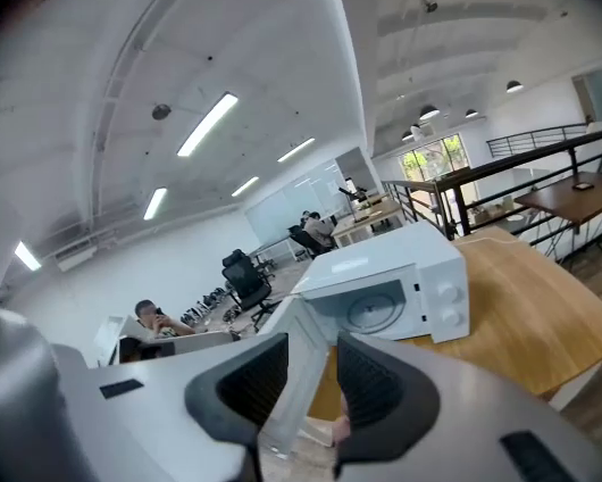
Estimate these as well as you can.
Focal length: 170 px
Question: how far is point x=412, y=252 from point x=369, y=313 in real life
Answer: Roughly 28.6 cm in a straight line.

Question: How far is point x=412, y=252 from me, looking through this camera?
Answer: That's 35.6 cm.

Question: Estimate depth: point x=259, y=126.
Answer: The camera is 368.4 cm from point x=259, y=126.

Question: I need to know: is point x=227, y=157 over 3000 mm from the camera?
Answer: Yes.

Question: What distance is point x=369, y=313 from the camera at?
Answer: It's 53.4 cm away.

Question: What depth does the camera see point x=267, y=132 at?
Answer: 404.9 cm from the camera.

